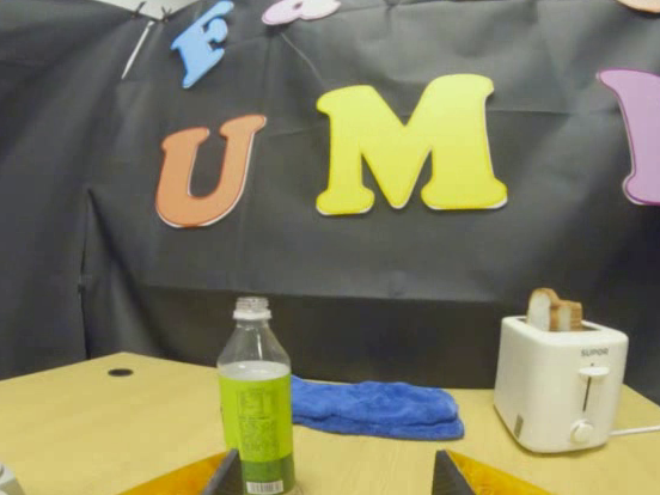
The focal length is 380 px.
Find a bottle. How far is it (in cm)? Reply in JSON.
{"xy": [252, 361], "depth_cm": 29.1}
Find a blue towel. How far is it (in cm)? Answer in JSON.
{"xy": [391, 409], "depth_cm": 51.7}
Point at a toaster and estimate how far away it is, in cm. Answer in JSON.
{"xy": [561, 367], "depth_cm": 35.2}
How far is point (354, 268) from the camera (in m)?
0.687
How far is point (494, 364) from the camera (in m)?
0.619
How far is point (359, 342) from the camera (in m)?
0.693
